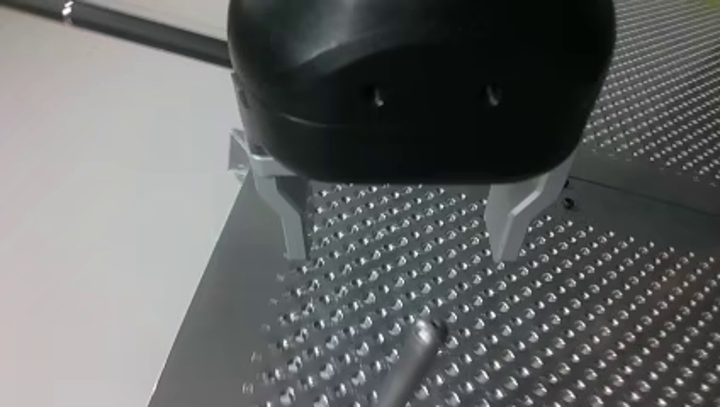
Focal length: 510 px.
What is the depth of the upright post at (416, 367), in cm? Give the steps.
True size ≈ 1.0 cm
Edge pixels: (399, 358), (426, 373)
Apparent size = sqrt((426 - 399)^2 + (373 - 358)^2) = 31 px
Distance = focal length * true size / apparent size = 510 * 1.0 / 31 = 16.5 cm
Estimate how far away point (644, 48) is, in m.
0.790
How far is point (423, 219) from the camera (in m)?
0.426
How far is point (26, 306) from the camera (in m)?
0.308
